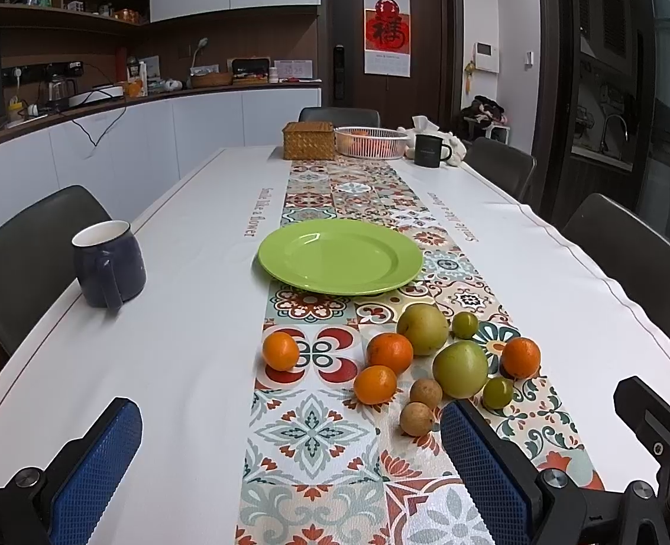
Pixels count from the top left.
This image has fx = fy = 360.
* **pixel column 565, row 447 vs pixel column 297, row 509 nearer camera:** Pixel column 297, row 509.
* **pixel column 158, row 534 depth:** 16.9 centimetres.
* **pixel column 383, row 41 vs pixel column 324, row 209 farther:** Pixel column 383, row 41.
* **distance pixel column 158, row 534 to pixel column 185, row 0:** 236.9 centimetres.
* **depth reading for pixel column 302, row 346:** 34.7 centimetres.
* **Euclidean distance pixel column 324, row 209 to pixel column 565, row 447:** 56.6 centimetres.
